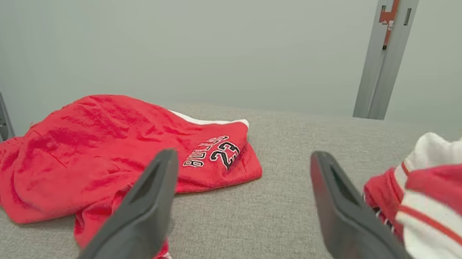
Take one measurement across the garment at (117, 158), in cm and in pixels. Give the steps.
True size ≈ 24.4 cm
Edges: (0, 204), (213, 121)
Size in the image = √((213 - 0)² + (204 - 121)²) = 229 px
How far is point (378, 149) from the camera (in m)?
0.395
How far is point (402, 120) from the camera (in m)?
0.786
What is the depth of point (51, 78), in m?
0.861
